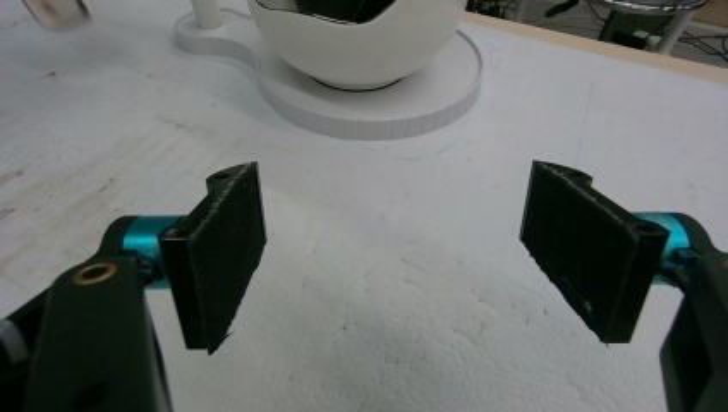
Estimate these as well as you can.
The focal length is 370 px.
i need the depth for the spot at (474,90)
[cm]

25.3 cm

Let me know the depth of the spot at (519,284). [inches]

6.7 in

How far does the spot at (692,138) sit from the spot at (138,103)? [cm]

37.0 cm

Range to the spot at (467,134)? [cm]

23.9 cm

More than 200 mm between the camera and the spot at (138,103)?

yep

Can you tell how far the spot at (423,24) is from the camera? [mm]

193 mm

